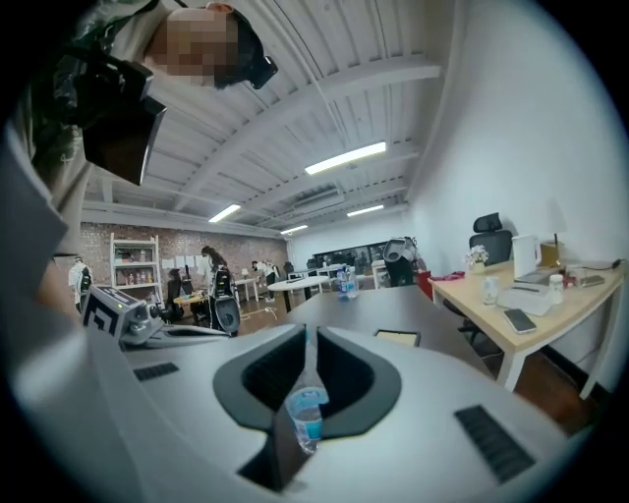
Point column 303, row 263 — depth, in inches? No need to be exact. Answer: 201 in.
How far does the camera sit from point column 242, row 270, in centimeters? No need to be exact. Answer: 495 cm.
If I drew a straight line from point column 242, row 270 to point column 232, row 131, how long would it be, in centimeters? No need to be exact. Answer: 433 cm.
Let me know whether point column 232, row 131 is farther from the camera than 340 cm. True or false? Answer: False.
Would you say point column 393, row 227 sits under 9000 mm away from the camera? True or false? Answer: True.
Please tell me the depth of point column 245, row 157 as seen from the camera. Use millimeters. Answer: 2317 mm.
